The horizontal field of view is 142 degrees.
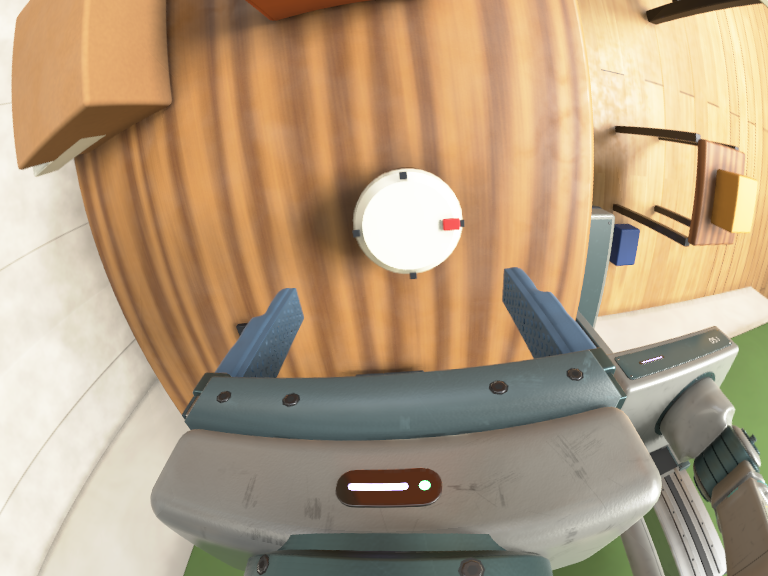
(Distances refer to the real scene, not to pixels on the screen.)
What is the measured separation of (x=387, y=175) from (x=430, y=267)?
8.8 cm

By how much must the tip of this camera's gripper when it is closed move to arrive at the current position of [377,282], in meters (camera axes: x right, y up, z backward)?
(-0.016, 0.009, -0.179)

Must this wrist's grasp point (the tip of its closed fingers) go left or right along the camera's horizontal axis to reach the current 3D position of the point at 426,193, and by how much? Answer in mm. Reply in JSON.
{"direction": "right", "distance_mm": 25}

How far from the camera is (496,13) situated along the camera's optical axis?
20.5cm

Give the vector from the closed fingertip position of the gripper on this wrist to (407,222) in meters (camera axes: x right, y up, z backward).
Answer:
(0.011, 0.057, -0.085)

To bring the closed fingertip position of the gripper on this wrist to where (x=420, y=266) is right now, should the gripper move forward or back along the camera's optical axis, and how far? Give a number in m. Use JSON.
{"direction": "forward", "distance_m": 0.102}

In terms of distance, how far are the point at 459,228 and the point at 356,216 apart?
0.281 ft

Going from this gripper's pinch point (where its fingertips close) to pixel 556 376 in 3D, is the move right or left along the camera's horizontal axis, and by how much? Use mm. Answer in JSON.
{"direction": "right", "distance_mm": 34}

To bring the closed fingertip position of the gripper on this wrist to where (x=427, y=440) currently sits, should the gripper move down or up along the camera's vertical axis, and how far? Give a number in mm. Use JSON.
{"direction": "down", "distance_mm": 27}

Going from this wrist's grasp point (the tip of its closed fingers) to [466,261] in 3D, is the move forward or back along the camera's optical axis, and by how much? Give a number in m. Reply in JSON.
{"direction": "forward", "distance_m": 0.164}

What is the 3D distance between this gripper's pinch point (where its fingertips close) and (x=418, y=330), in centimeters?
21.4

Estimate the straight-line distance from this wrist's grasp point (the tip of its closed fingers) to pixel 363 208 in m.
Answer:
0.110

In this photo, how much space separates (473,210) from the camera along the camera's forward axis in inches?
11.87

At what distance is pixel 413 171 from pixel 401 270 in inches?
3.37

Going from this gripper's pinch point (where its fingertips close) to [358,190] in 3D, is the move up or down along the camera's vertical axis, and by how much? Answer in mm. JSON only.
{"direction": "up", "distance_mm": 100}

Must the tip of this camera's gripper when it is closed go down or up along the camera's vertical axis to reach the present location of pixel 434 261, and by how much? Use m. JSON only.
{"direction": "up", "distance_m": 0.026}

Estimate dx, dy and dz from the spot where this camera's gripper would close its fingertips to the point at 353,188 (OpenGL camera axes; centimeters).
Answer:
(-3.9, 10.2, -13.3)

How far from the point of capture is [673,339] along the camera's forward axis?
1.267ft

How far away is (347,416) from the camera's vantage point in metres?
0.065

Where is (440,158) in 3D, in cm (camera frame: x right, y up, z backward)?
(5.5, 12.6, -28.0)
